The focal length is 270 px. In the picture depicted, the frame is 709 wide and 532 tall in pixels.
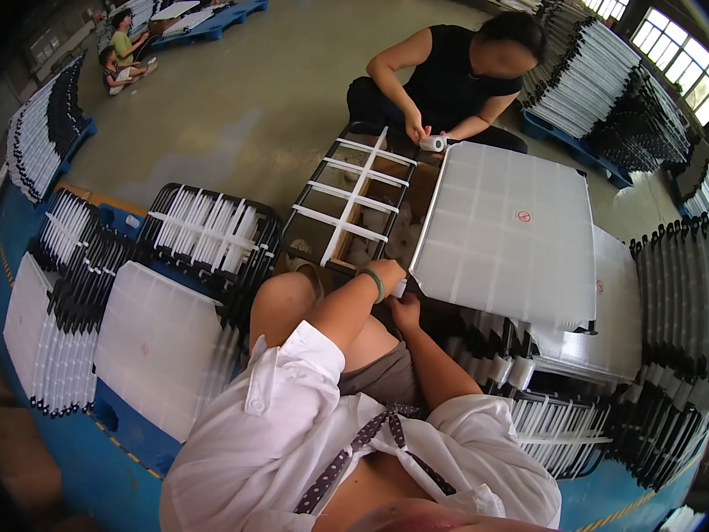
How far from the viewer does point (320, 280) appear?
0.968 metres

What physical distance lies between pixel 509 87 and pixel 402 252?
771mm

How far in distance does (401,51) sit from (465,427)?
992 mm

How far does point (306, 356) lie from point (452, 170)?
0.660 m

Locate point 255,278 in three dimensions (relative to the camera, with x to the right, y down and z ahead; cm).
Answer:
(-30.9, 4.0, 81.3)

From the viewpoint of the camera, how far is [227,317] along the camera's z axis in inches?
27.70

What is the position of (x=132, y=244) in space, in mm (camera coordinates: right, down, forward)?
(-861, -88, 793)

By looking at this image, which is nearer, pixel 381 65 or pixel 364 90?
pixel 381 65

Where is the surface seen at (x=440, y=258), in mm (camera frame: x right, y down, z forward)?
(196, -16, 601)

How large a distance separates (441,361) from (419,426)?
0.611ft

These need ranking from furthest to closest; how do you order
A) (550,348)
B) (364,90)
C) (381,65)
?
1. (364,90)
2. (381,65)
3. (550,348)

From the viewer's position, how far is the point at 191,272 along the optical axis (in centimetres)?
82.2

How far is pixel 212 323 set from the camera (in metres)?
0.692

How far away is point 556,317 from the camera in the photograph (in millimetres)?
465

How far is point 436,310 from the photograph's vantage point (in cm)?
79.8

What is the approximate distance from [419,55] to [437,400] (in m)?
0.960

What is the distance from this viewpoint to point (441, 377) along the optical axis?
1.410ft

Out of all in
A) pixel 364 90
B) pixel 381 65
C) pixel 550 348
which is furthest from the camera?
pixel 364 90

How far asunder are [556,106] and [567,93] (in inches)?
5.10

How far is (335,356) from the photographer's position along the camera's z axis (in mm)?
323

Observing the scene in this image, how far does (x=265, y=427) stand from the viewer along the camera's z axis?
0.675ft

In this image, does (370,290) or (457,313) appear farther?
(457,313)
